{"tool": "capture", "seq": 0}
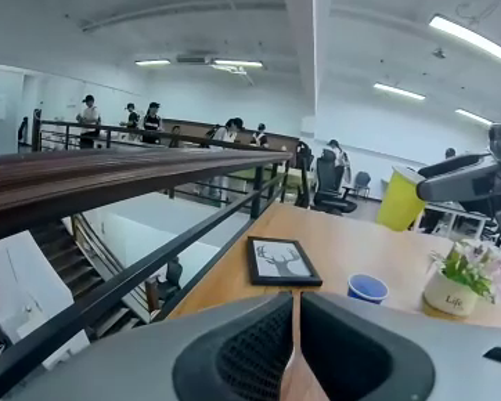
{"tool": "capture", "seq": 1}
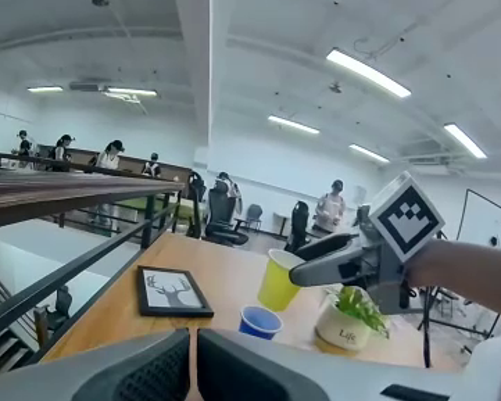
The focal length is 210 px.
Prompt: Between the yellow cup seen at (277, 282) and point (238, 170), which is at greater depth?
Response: Point (238, 170)

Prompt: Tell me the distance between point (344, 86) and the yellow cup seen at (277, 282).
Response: 187.3 inches

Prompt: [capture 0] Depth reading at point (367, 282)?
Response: 12.9 inches

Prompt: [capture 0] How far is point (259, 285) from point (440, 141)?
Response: 264.2 inches

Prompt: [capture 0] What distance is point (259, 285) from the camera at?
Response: 16.2 inches

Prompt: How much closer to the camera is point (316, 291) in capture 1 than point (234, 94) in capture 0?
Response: 187.6 inches

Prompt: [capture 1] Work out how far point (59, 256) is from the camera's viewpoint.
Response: 75.5 inches

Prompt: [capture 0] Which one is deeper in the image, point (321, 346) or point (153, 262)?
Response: Point (153, 262)

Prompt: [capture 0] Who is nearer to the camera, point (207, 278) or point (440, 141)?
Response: Point (207, 278)

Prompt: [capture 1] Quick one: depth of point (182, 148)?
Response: 214.0 inches

